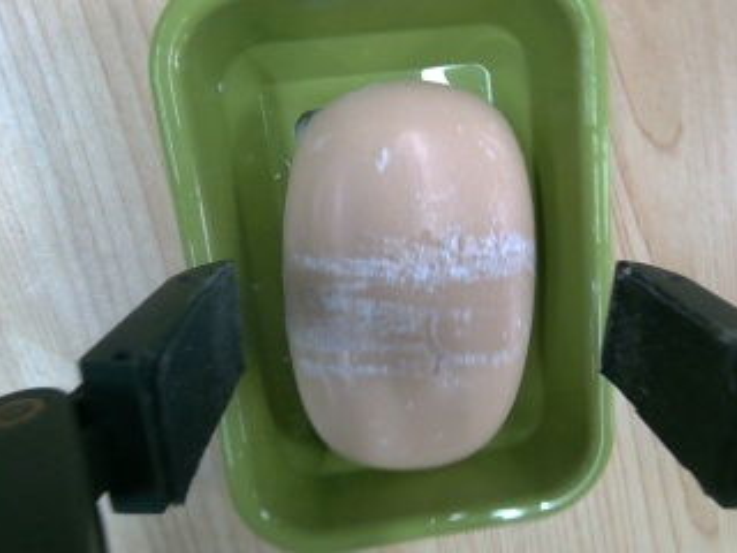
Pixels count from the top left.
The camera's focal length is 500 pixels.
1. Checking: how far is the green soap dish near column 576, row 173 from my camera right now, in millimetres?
100 millimetres
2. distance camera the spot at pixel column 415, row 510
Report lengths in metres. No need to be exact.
0.11 metres
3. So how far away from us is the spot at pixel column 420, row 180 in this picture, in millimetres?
88 millimetres
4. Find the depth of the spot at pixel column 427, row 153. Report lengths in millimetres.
88 millimetres
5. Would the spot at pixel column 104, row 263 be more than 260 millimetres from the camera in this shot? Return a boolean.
false
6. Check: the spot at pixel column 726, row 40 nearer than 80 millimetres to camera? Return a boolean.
false
